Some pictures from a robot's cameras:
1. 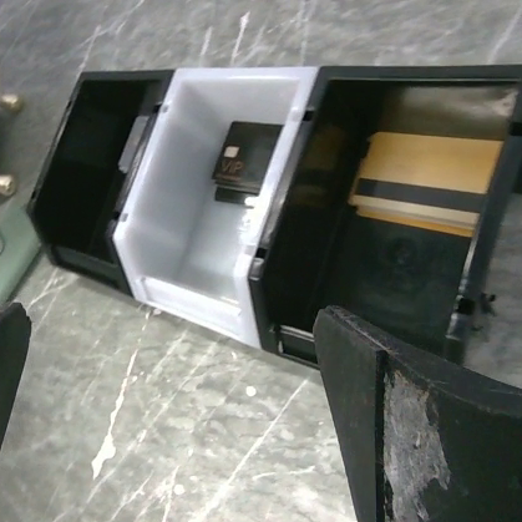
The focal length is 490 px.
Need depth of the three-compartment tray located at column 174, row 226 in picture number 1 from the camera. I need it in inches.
about 15.8 inches

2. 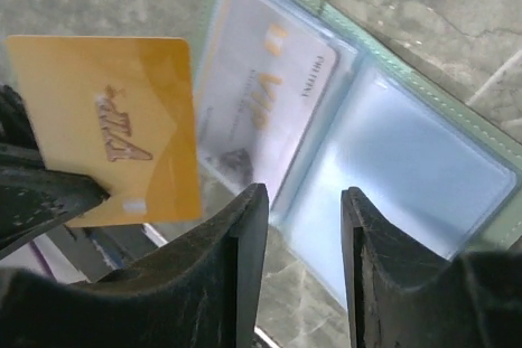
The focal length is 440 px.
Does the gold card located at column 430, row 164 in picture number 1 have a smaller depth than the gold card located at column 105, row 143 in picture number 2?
no

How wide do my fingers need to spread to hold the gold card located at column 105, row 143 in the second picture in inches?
about 2.2 inches

